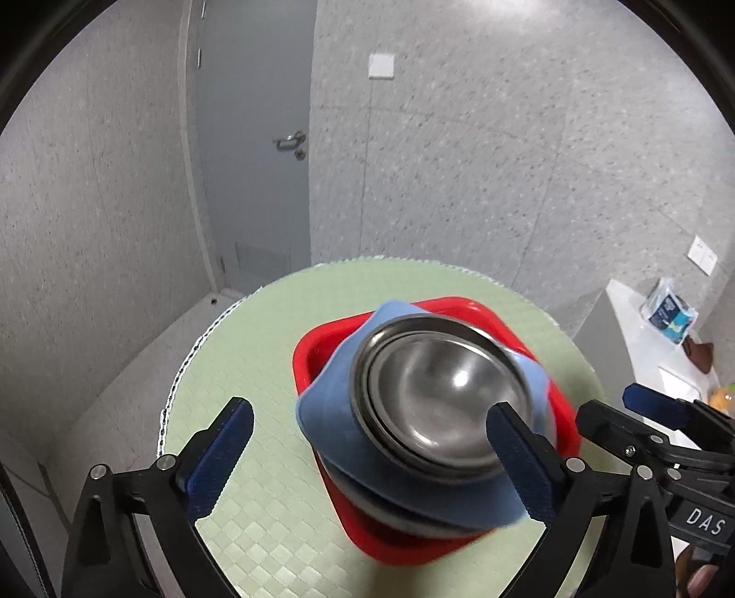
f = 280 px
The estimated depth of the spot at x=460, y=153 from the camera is 55.1 centimeters.
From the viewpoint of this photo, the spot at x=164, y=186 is 108.0 centimeters away.
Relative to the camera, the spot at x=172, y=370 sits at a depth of 131.4 centimeters.
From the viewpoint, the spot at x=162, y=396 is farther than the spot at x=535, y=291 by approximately 50.6 centimeters.
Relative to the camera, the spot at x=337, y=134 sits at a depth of 62.7 centimeters.
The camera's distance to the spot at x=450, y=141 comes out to 54.1 centimeters.
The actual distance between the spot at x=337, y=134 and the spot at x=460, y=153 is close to 31.6 centimeters.
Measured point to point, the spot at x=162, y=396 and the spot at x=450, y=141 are 163.1 centimeters apart.
